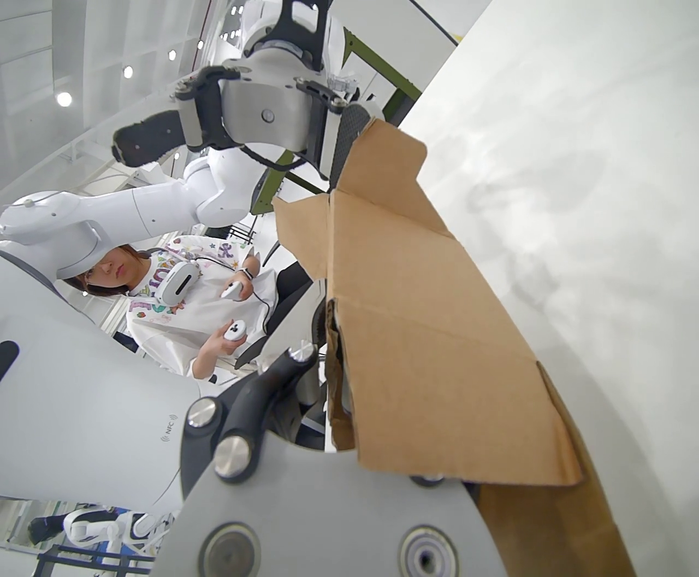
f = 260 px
Seen from the camera, the point at (146, 537) lies further off than the point at (218, 271) by about 34 inches.
The camera sees the point at (323, 87) at a depth of 6 inches.
In this image, the depth of the point at (134, 75) is roughly 169 inches.
The point at (289, 37) and the point at (474, 141) differ in depth, and the closer of them is the point at (289, 37).
The straight-line distance between the point at (323, 87) and the point at (474, 141) is 9 inches.
The distance between the lens and the point at (115, 187) is 175 inches.
The distance of the point at (289, 37) from the point at (134, 75) is about 256 inches.
Measured point to point, the point at (115, 187) and the point at (218, 271) are 211 inches apart.
